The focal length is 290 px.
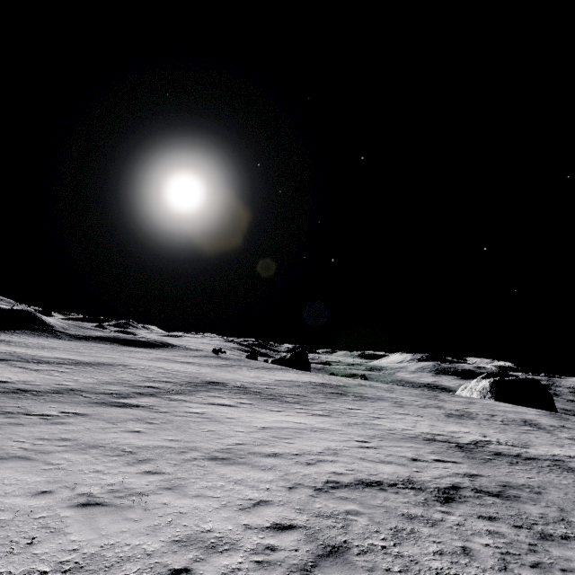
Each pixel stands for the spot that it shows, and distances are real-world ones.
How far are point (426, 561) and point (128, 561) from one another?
5.37 metres

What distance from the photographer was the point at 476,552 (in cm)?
607

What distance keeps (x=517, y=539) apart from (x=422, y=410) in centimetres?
2510

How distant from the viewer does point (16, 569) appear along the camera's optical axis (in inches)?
165

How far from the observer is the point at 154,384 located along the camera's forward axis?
23766 millimetres

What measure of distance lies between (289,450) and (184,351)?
2590 inches

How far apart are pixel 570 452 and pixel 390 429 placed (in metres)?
11.5

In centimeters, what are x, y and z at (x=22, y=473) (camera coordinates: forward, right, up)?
(712, -655, -460)

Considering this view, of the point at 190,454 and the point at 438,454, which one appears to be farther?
the point at 438,454

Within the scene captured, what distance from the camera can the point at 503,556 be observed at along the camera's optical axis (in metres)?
6.04

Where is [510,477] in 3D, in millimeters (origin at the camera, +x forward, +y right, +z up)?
(11555, 8973, -7637)

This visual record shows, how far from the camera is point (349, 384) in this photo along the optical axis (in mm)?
47406

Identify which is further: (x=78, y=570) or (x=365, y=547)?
(x=365, y=547)

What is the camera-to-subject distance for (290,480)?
8.54 m

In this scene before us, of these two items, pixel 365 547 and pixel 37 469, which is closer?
pixel 365 547

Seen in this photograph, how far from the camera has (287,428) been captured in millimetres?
15148

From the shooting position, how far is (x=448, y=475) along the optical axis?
1078cm

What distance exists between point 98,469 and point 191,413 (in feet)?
27.4

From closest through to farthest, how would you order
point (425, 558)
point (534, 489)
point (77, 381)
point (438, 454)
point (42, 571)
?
1. point (42, 571)
2. point (425, 558)
3. point (534, 489)
4. point (438, 454)
5. point (77, 381)

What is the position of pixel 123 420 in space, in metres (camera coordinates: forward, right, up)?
(13.06, -7.45, -6.02)

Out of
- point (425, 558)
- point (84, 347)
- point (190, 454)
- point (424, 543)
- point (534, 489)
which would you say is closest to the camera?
point (425, 558)

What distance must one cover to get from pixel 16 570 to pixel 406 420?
908 inches

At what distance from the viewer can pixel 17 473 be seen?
709 centimetres
